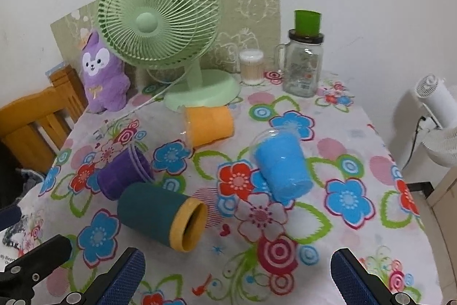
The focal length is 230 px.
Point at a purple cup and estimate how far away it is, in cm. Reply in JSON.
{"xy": [122, 174], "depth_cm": 28.3}
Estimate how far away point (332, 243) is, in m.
0.260
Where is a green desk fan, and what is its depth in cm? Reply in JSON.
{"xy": [159, 24], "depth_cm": 25.0}
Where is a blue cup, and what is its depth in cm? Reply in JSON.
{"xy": [283, 166], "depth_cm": 27.2}
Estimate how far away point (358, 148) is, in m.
0.353
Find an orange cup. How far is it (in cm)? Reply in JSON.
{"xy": [208, 124], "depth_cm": 33.8}
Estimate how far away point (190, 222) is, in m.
0.279
